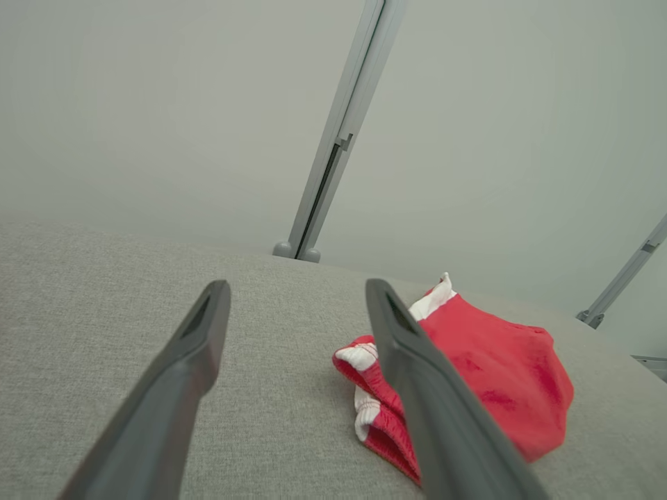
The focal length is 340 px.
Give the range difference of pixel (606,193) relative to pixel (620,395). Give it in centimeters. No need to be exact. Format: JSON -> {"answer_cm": 53}
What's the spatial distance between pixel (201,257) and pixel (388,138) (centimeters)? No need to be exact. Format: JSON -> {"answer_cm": 49}
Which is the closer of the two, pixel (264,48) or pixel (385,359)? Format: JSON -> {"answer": "pixel (385,359)"}
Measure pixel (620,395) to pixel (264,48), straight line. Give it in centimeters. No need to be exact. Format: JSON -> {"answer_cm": 71}
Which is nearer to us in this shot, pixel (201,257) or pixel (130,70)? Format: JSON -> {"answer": "pixel (201,257)"}
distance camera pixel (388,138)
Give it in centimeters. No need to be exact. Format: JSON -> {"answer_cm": 71}
